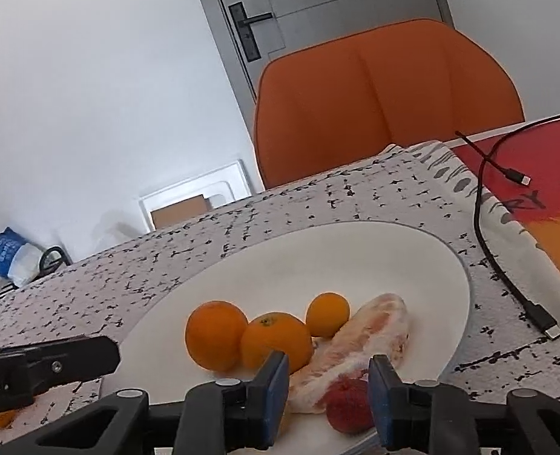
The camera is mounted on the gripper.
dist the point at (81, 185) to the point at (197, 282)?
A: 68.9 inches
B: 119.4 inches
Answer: A
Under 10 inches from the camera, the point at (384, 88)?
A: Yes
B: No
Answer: B
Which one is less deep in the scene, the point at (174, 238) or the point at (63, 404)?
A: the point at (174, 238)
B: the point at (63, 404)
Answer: B
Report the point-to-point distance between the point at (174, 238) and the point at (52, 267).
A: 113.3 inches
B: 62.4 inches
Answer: B
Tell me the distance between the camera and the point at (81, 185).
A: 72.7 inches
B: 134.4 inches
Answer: A
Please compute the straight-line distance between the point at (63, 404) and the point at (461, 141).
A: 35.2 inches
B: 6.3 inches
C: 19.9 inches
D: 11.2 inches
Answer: C
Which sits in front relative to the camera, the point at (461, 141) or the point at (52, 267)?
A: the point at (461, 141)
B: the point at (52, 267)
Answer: A
